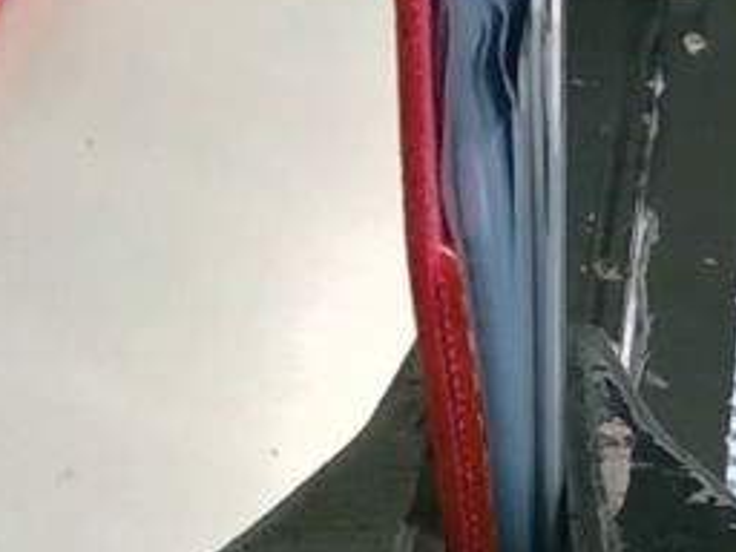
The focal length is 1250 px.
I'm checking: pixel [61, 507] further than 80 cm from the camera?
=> No.
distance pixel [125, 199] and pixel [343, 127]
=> Roughly 9.7 cm.
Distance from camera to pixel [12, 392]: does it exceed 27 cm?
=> Yes.
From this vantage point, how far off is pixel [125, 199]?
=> Roughly 52.3 cm.
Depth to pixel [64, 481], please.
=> Roughly 48.8 cm.
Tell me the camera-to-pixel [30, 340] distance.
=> Roughly 50.1 cm.
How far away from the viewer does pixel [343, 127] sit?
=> Roughly 54.6 cm.
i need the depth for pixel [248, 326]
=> Roughly 51.5 cm.
